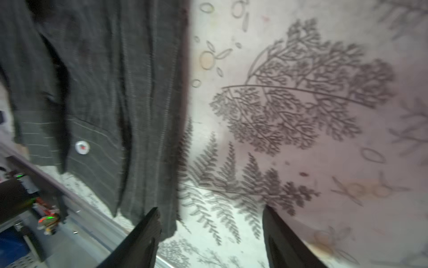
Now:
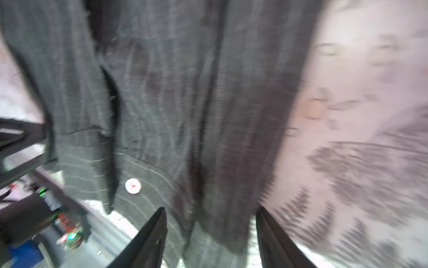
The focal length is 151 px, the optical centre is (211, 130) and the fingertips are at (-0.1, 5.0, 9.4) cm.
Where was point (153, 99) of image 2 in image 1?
[85, 62]
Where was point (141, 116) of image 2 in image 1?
[82, 81]
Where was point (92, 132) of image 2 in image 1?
[40, 97]
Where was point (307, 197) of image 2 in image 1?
[215, 140]
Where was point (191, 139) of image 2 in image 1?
[116, 94]
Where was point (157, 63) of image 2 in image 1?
[85, 30]
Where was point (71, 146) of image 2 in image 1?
[26, 112]
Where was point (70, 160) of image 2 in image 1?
[28, 127]
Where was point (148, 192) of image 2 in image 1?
[95, 152]
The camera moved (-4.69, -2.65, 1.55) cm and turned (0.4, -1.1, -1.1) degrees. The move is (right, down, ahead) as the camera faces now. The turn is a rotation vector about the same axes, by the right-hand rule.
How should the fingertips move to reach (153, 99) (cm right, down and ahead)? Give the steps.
Match in image 1: (85, 62)
Lens distortion: small
Corrected for the turn = (85, 62) rotated by (-0.4, 1.1, 1.1) degrees = (92, 62)
Shift in x = 92 - 153 = -61 px
Pixels from centre = 92 - 211 = -119 px
Depth = (focal length × move right - pixels from centre × move ahead) / shift = (151 × (-4.69) - (-119) × 1.55) / (-61) = (-708.19 - (-184.45)) / (-61) = -523.74 / (-61) = 8.6 cm
Right of the camera = (x - centre x) × depth / focal length = (153 - 211) × 8.6 / 151 = -3.3 cm
Down from the camera = (y - centre y) × depth / focal length = (99 - 130) × 8.6 / 151 = -1.8 cm
Offset = (right, down, depth) - fingertips = (-3.3, -1.8, 8.6) - (-0.1, 5.0, 9.4) = (-3.2, -6.8, -0.8) cm
Between the fingers? no
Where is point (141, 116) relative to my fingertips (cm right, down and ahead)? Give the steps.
Match in image 1: (82, 81)
Lens distortion: small
Corrected for the turn = (82, 81) rotated by (-0.4, 1.1, 1.1) degrees = (88, 81)
Shift in x = 88 - 141 = -53 px
Pixels from centre = 88 - 211 = -123 px
Depth = (focal length × move right - pixels from centre × move ahead) / shift = (151 × (-4.69) - (-123) × 1.55) / (-53) = (-708.19 - (-190.65)) / (-53) = -517.54 / (-53) = 9.8 cm
Right of the camera = (x - centre x) × depth / focal length = (141 - 211) × 9.8 / 151 = -4.5 cm
Down from the camera = (y - centre y) × depth / focal length = (116 - 130) × 9.8 / 151 = -0.9 cm
Offset = (right, down, depth) - fingertips = (-4.5, -0.9, 9.8) - (-0.1, 5.0, 9.4) = (-4.4, -5.9, 0.4) cm
Between the fingers? no
